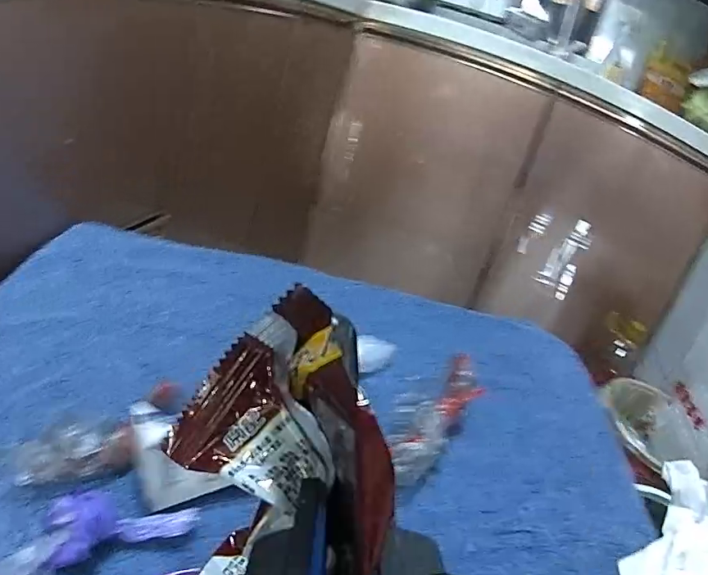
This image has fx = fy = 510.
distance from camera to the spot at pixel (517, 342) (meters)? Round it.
Roughly 0.51 meters.
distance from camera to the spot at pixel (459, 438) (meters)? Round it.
Roughly 0.37 meters.
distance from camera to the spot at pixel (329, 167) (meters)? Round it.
Roughly 1.22 meters.
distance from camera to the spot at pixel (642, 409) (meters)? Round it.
Roughly 0.90 meters.
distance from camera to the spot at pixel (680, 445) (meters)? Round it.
Roughly 0.80 meters.
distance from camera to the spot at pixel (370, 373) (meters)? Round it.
Roughly 0.41 meters.
